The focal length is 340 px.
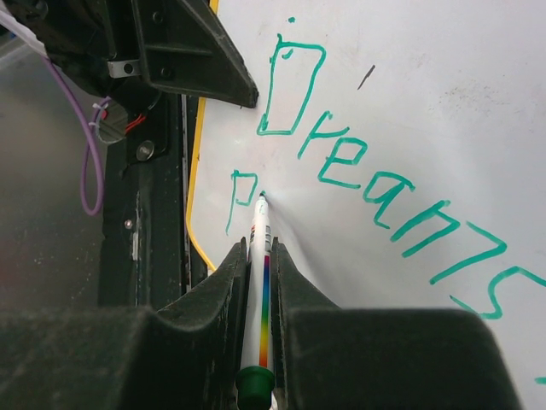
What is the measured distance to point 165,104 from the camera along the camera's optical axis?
1.494 ft

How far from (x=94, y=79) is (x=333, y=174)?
0.345 meters

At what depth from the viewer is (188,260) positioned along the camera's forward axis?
39.3 cm

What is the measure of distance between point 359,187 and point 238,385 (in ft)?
0.321

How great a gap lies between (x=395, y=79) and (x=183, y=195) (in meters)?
0.339

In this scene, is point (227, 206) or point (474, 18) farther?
point (227, 206)

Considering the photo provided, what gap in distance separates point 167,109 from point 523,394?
0.455m

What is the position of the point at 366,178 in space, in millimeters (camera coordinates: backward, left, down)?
(-146, -40, -12)

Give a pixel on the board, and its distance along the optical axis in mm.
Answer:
[409, 102], 121 mm

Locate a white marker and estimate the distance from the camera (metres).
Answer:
(260,281), 0.119 metres

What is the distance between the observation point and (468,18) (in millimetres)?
99

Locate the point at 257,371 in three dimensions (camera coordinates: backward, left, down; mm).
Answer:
(-84, 5, 42)

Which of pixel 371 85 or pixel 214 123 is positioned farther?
pixel 214 123

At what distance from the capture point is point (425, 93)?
0.115 meters

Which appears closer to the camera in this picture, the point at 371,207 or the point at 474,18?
the point at 474,18

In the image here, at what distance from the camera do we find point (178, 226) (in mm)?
402

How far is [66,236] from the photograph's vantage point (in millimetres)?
469

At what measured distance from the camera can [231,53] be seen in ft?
0.574

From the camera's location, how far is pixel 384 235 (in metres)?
0.149
